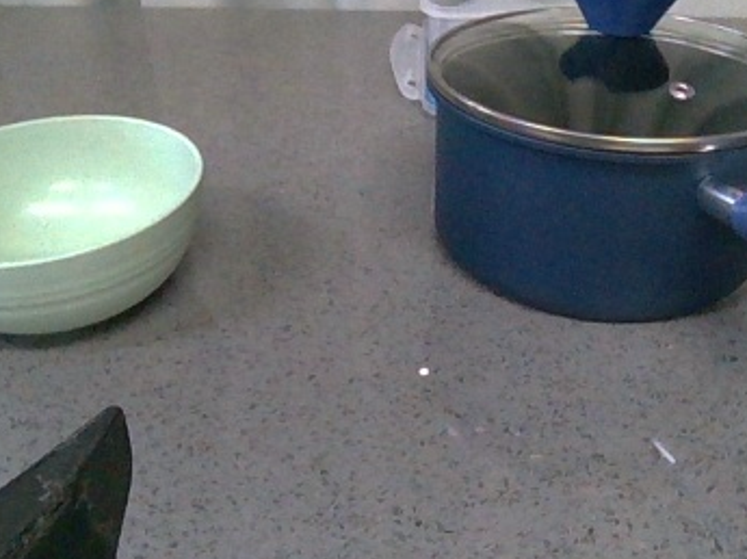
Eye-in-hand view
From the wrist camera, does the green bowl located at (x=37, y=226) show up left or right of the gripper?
left
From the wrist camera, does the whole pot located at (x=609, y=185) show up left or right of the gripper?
right
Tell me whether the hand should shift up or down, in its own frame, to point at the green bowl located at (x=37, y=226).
down
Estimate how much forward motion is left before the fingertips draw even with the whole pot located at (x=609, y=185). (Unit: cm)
22.7
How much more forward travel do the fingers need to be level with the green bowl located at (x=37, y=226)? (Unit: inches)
11.6
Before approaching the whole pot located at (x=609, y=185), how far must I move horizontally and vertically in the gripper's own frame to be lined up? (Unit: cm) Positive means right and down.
[7.4, 8.2]
